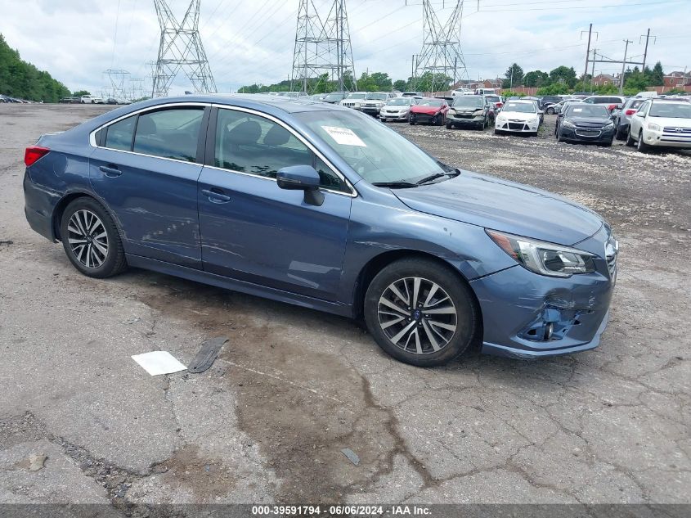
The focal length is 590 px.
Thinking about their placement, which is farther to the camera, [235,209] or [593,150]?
[593,150]

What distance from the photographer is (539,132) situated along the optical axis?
84.2 feet

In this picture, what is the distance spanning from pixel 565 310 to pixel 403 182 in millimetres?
1441

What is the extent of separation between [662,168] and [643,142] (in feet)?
12.1

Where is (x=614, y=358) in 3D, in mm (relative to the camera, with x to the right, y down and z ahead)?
(1889, 700, 4141)

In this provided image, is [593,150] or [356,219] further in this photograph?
[593,150]

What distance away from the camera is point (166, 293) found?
16.5 ft

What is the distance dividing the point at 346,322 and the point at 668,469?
7.83 ft

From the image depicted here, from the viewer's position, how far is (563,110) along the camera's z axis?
22312 millimetres

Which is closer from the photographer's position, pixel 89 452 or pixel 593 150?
pixel 89 452

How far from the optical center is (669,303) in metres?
5.24

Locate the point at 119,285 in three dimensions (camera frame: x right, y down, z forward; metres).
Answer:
(-1.97, 0.23, 5.14)

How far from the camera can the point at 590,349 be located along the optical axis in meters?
3.71

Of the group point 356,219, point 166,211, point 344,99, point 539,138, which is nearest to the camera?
point 356,219

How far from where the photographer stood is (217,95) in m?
4.79

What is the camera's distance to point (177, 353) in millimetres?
3955

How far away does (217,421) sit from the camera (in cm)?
319

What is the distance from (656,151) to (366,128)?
16.2m

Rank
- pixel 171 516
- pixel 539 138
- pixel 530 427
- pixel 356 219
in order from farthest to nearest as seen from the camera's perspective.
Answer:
pixel 539 138 → pixel 356 219 → pixel 530 427 → pixel 171 516

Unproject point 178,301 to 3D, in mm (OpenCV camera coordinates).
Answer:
(-1378, 351, 4871)

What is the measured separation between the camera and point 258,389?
353cm

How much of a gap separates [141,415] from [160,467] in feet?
1.63

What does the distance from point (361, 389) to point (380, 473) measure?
2.62 feet
